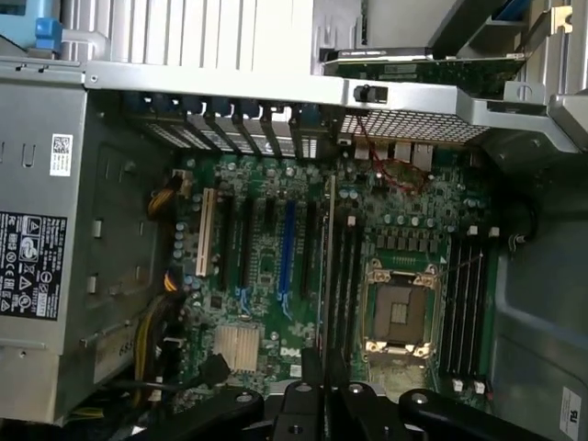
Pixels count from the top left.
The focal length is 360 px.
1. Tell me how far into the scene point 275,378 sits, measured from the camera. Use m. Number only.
0.363
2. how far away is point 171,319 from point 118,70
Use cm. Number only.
22.6
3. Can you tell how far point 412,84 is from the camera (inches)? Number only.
8.3
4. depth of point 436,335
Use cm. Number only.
35.6
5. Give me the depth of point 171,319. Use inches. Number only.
13.6
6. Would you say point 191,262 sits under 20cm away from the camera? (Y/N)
N
